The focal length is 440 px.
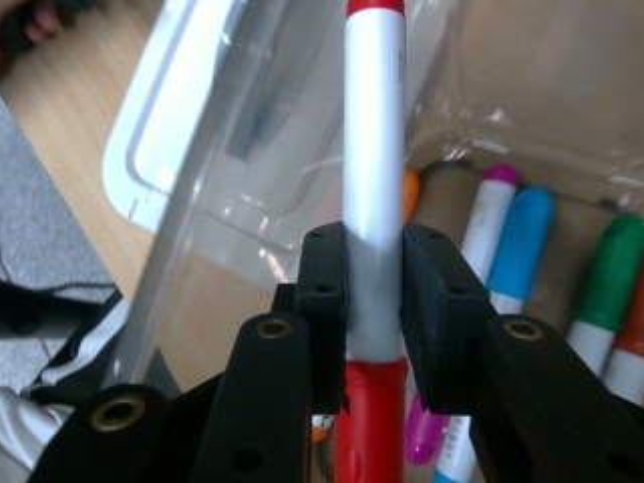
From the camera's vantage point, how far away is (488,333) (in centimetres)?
7.1

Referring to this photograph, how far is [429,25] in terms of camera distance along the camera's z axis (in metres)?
0.224

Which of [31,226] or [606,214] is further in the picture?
[31,226]

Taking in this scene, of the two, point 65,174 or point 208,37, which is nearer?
point 208,37

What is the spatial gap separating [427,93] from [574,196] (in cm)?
8.5

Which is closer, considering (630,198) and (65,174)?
(630,198)

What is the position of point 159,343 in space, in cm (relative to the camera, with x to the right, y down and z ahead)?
(-9.5, 6.0, 25.9)

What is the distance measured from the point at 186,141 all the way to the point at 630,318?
0.782 feet

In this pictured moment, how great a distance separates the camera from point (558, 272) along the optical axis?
0.633 ft

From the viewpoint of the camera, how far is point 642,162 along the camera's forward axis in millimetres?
187

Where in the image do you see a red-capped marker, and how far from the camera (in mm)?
(373, 202), 99 mm

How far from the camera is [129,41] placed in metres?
0.289

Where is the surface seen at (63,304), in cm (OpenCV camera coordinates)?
(-29.6, 7.3, 50.4)

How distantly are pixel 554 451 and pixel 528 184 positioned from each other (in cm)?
17.5

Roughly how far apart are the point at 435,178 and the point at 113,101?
21.5 cm

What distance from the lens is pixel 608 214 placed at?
189mm

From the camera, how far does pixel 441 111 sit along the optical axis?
0.217 m

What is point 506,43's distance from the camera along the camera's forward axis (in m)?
0.211

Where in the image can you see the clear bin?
(546,129)
